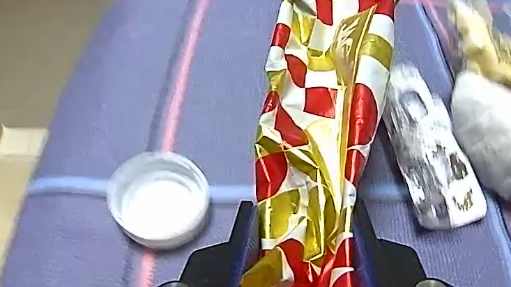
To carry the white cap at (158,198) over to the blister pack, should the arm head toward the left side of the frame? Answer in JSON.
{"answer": "no"}
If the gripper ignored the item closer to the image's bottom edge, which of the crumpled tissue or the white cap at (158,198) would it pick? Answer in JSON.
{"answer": "the crumpled tissue"}
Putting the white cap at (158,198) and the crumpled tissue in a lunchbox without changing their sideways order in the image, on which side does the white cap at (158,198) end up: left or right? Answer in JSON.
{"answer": "left"}
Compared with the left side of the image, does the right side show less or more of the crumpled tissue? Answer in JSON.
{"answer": "more"}
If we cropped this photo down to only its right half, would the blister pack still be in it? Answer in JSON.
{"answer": "yes"}
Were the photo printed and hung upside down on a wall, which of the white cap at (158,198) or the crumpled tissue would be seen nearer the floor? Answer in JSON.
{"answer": "the crumpled tissue"}
